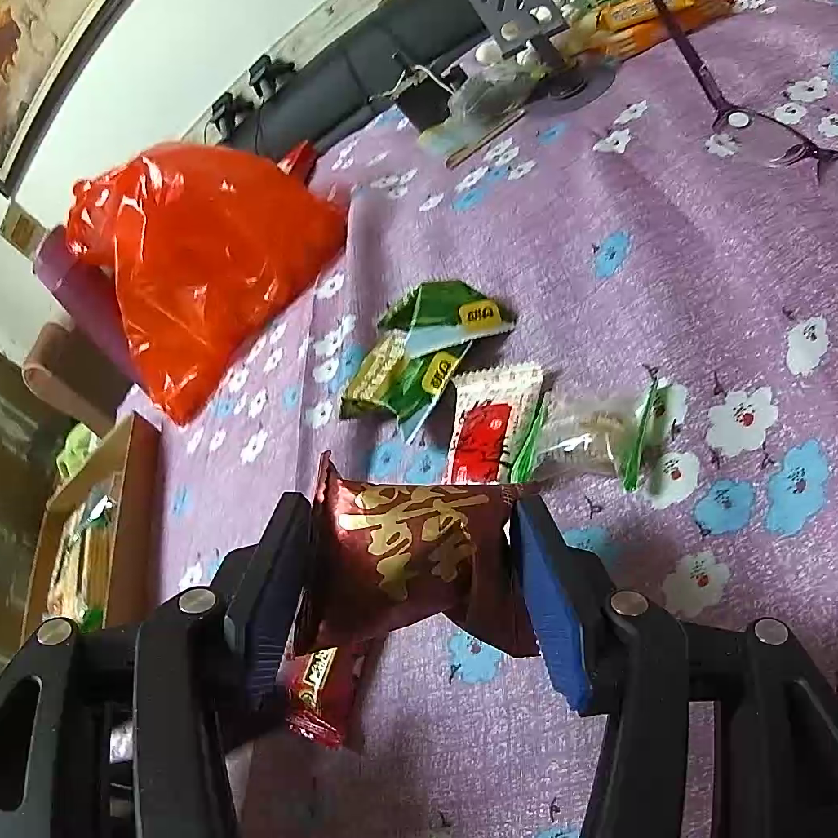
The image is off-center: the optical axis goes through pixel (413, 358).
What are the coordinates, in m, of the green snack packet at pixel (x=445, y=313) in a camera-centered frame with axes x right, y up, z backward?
(0.017, 0.028, -0.228)
